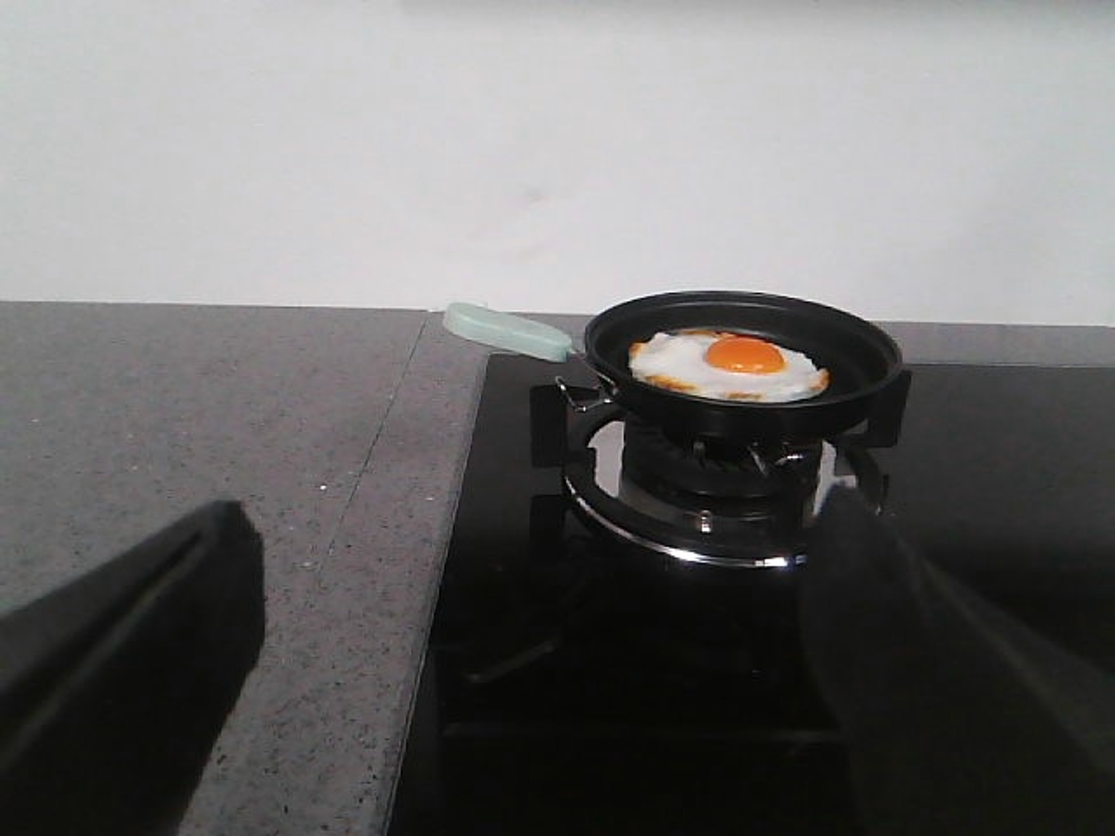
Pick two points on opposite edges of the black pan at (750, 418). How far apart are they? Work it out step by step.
True size ≈ 15.8 cm
Edges: (591, 366), (901, 366)
Apparent size = 901 - 591 = 310 px
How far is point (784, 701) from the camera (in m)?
0.345
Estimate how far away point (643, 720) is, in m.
0.335
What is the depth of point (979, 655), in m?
0.076
